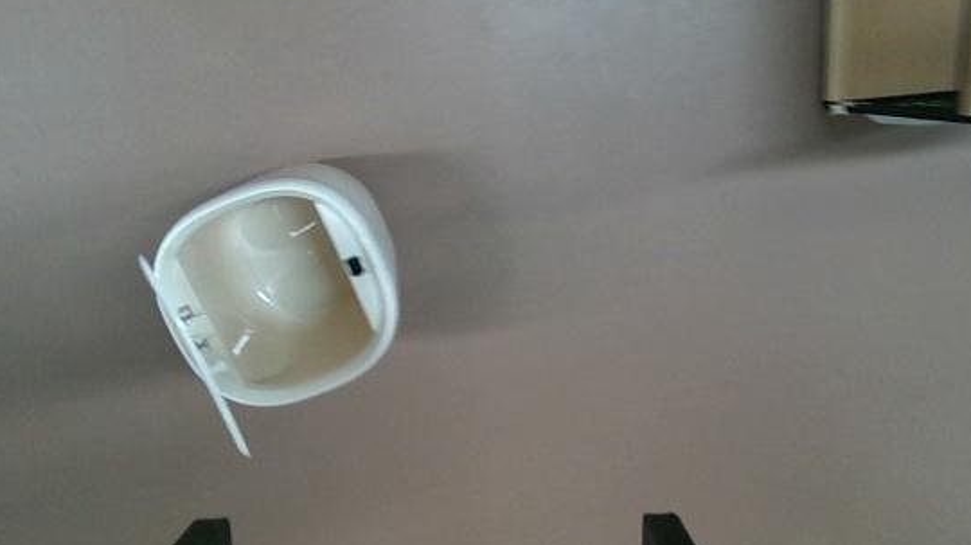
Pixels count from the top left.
Lateral offset, tool tip to the trash can at x=276, y=306? Give it in mm.
Answer:
152 mm to the left.
How far is the trash can at x=276, y=306 beyond where the jaws currently end, along the gripper axis? Give it in mm.
Answer:
366 mm.
